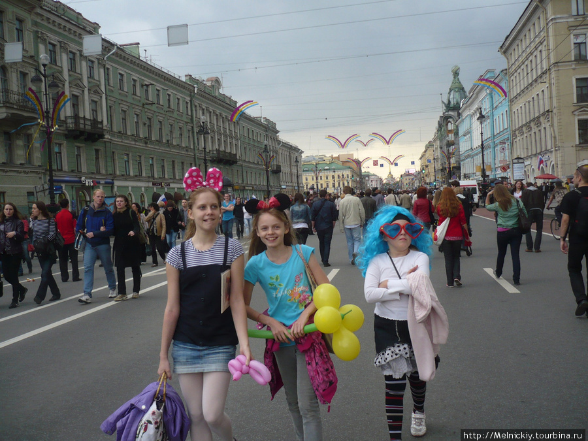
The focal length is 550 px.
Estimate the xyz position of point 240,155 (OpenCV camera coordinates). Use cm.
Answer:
(-719, -871, 7362)

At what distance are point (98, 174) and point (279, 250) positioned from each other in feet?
125

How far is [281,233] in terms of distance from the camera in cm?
328

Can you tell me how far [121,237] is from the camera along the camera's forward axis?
962 centimetres

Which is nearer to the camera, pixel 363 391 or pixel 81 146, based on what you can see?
pixel 363 391

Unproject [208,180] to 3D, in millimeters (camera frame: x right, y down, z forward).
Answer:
(-600, -281, 3889)

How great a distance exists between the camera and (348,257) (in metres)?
14.8

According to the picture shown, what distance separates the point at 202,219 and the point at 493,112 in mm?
73487

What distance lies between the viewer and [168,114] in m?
52.2

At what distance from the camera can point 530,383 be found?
14.5 feet

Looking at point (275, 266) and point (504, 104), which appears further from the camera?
point (504, 104)

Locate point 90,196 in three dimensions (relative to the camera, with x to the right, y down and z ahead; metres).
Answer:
(-13.76, -1.59, 37.34)

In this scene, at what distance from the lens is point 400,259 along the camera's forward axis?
3.52 metres

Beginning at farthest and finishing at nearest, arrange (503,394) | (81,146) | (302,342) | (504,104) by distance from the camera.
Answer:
(504,104)
(81,146)
(503,394)
(302,342)

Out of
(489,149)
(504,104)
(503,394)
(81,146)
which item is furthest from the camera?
(489,149)

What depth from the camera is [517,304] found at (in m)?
7.57

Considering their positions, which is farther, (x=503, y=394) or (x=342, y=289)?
(x=342, y=289)

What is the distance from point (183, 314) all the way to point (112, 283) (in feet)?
24.4

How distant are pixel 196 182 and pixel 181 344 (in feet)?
3.97

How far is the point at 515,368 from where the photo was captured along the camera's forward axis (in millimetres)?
4824

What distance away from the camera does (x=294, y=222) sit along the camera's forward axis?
13297 mm

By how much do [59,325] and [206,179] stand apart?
4.92 meters

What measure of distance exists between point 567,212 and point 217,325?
17.6 ft
